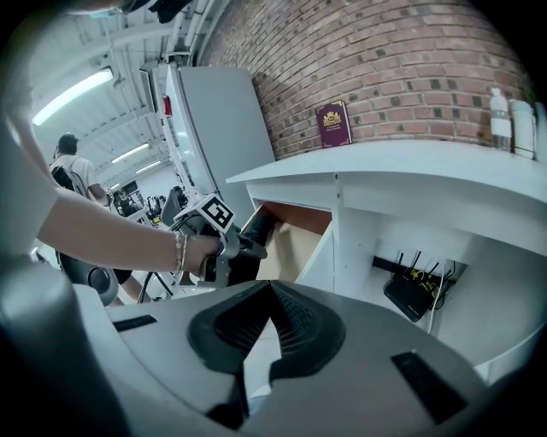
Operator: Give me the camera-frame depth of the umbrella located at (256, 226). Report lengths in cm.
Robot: roughly 39 cm
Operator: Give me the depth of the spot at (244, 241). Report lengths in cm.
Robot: roughly 26 cm
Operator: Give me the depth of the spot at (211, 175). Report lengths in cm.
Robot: roughly 69 cm
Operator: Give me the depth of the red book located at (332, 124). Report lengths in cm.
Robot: roughly 52 cm
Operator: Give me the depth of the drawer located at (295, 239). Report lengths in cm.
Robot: roughly 41 cm
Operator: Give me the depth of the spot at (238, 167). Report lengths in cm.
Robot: roughly 77 cm
